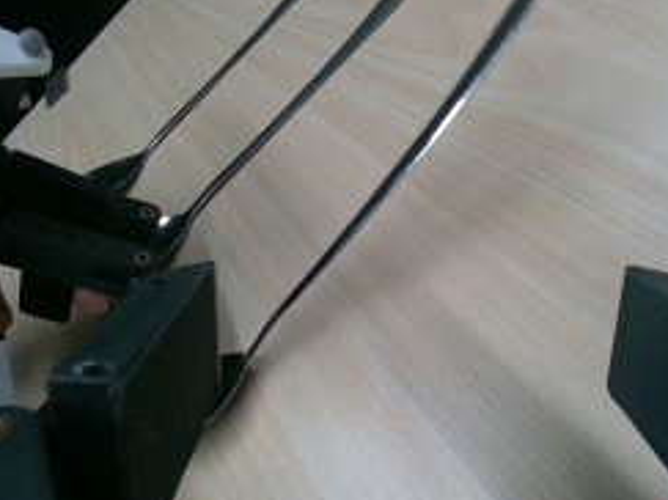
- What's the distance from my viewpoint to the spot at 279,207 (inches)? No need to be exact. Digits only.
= 9
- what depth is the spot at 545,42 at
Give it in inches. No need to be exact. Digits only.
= 8
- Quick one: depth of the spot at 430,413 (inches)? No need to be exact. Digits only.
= 6
